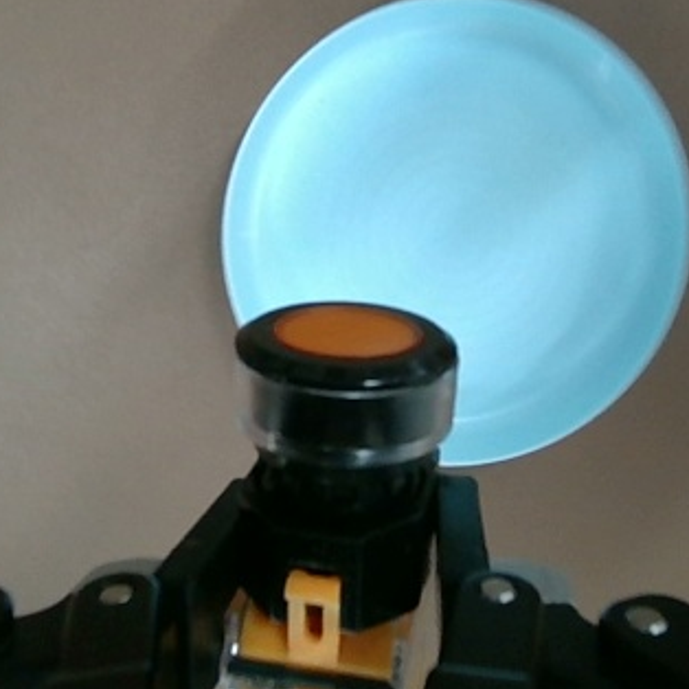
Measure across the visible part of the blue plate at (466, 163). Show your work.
Real span ~ 18.6 cm
Edge pixels: (281, 81), (658, 342)
Apparent span = sqrt((658 - 281)**2 + (342 - 81)**2) = 459 px
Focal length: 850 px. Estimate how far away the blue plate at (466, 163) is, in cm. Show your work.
Depth = focal length * real span / apparent span = 850 * 18.6 / 459 = 34.4 cm
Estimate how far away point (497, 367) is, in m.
0.355
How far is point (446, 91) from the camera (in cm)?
33.5
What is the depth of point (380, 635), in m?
0.132
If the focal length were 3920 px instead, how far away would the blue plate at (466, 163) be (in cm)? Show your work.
Depth = focal length * real span / apparent span = 3920 * 18.6 / 459 = 158.8 cm
